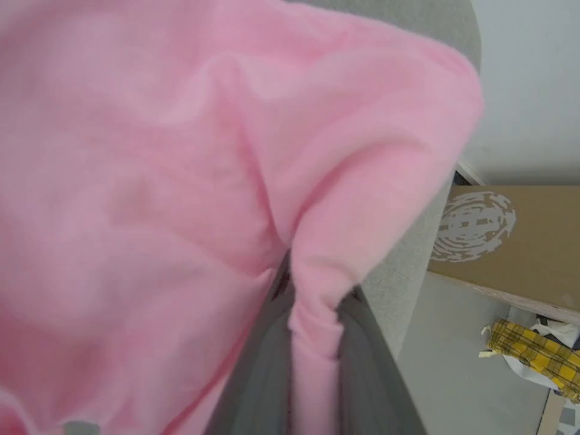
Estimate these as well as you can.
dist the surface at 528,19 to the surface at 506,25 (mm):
27
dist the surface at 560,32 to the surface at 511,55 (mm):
63
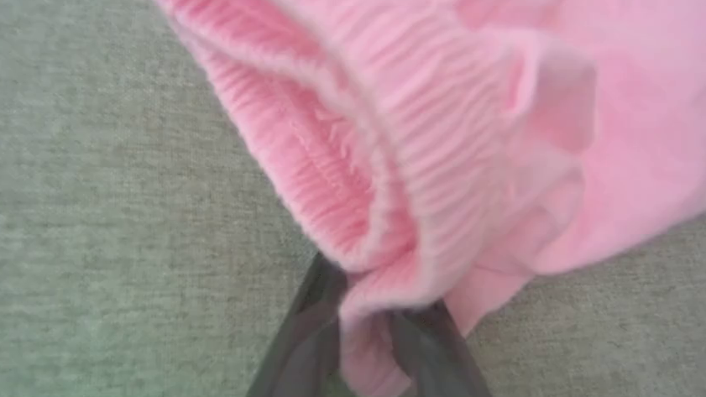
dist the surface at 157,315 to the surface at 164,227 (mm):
18
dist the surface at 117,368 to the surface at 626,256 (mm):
124
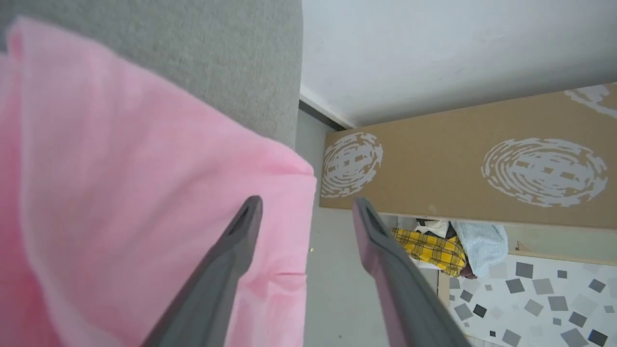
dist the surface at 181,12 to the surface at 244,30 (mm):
61
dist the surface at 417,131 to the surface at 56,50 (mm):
656
